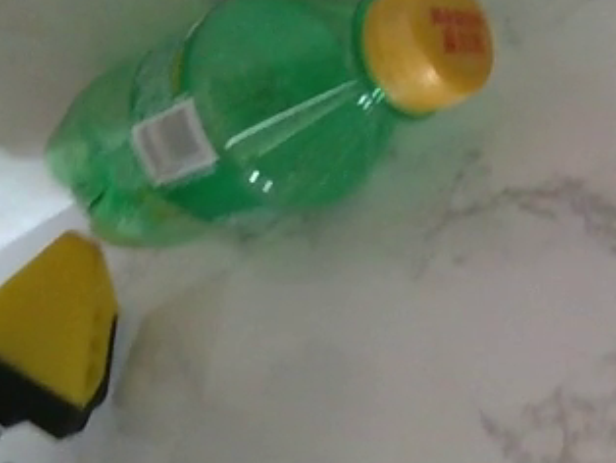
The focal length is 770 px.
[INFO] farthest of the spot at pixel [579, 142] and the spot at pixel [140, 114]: The spot at pixel [140, 114].
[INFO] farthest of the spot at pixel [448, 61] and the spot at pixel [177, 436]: The spot at pixel [177, 436].
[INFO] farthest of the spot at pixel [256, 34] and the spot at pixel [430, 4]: The spot at pixel [256, 34].
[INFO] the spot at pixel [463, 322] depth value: 19.2 cm.
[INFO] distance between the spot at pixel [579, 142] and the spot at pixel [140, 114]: 11.8 cm.
